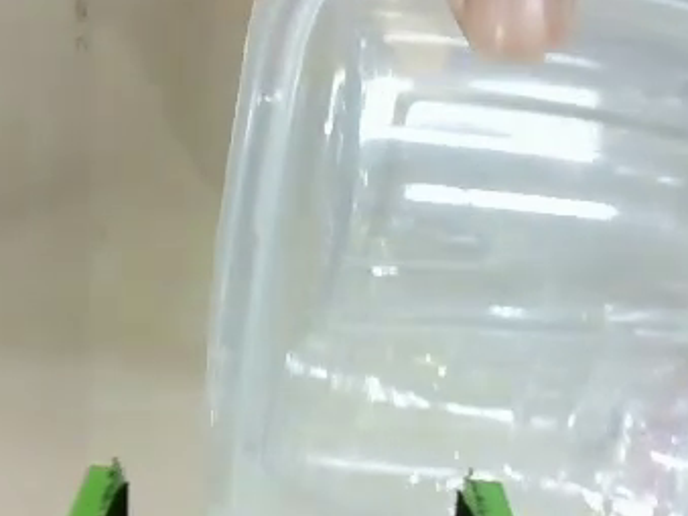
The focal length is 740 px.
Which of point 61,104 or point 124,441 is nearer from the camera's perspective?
point 61,104

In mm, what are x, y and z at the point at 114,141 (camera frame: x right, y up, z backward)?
(-90, 48, -281)

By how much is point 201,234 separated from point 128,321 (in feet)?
0.170

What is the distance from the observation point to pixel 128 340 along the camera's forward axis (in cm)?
31.5

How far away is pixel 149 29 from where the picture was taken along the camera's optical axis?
0.877ft

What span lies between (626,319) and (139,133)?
23.3cm

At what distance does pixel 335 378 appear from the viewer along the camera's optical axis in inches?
12.67

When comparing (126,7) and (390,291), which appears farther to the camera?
(390,291)

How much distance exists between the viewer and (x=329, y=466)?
33.3 centimetres

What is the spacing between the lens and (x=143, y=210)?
0.294 meters

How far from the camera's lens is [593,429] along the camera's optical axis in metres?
0.343

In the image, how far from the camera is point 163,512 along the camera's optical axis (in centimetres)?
35.5

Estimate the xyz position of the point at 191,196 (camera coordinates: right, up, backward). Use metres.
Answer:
(-0.062, 0.026, -0.295)

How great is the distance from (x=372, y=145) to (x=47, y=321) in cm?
15.9

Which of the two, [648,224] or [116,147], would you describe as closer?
[116,147]

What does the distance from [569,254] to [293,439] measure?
150 millimetres

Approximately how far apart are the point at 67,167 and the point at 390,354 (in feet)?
0.521

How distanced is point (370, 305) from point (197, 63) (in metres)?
0.122

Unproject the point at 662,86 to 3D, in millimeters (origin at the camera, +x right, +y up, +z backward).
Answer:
(139, 76, -296)

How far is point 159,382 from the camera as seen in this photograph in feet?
1.068

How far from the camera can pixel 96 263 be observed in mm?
298
